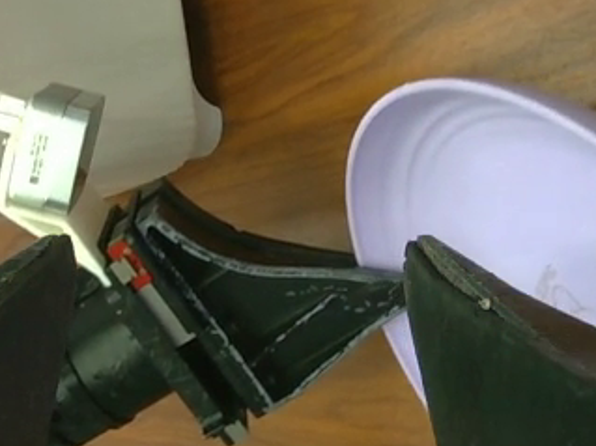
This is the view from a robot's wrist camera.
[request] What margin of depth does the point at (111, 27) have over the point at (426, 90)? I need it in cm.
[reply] Around 15.2 cm, I think.
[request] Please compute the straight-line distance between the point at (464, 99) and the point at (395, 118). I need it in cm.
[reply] 3.2 cm or so.
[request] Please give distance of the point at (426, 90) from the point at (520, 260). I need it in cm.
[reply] Around 7.7 cm.
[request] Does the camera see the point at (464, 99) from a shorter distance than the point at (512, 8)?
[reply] Yes
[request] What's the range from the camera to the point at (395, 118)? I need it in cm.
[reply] That's 25.2 cm.
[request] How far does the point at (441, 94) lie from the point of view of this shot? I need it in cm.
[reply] Approximately 22.7 cm.
